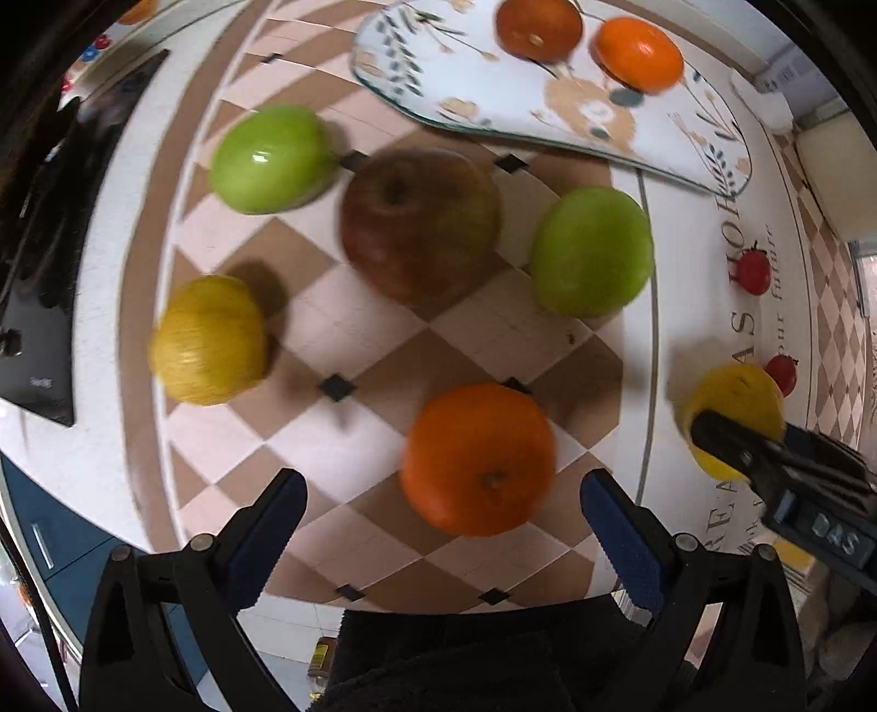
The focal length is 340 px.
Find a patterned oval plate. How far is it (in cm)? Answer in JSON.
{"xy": [516, 97], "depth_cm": 14.3}
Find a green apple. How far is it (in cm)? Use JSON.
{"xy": [592, 258], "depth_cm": 11.0}
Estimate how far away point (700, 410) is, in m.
0.127
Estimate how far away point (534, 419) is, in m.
0.123
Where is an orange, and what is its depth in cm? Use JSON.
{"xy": [476, 473], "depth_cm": 11.2}
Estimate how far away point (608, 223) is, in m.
0.107
